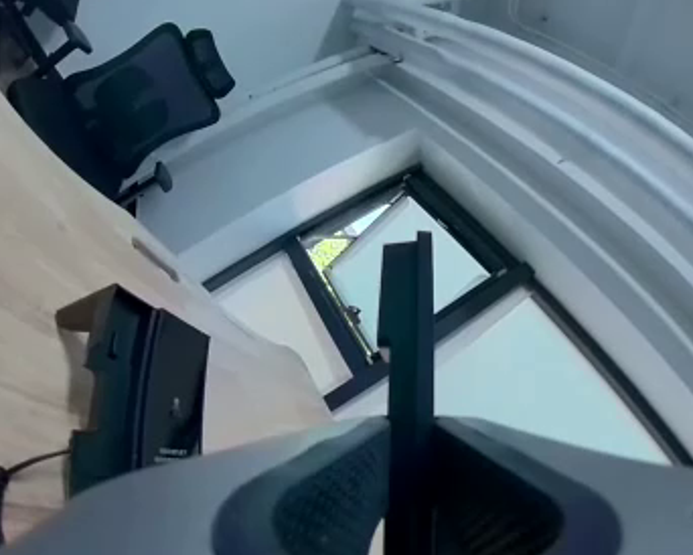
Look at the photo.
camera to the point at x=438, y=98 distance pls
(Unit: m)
approximately 1.53 m
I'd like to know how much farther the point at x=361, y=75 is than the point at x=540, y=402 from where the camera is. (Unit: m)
approximately 0.85 m
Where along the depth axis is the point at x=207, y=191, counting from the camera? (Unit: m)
approximately 1.64 m
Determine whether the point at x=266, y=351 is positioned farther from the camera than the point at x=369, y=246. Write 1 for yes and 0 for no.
0
